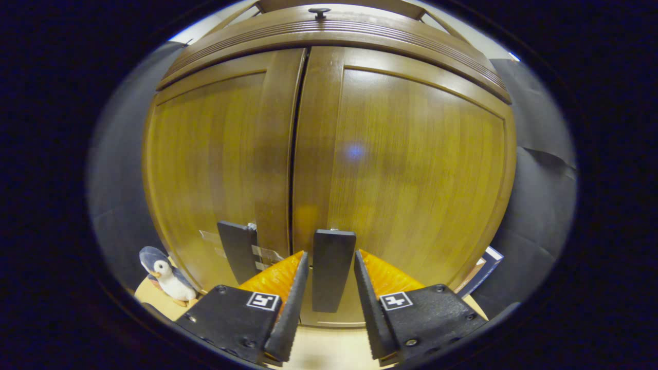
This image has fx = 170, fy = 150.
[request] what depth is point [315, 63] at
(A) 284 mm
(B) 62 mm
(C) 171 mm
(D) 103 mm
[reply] D
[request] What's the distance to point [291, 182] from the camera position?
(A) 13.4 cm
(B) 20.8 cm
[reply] A
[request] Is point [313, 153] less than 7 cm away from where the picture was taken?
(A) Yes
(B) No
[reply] B
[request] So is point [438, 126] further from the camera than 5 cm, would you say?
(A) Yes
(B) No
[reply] A
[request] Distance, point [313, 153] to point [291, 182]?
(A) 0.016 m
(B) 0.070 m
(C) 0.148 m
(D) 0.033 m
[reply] D
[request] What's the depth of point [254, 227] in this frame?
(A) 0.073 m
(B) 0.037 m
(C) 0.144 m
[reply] C
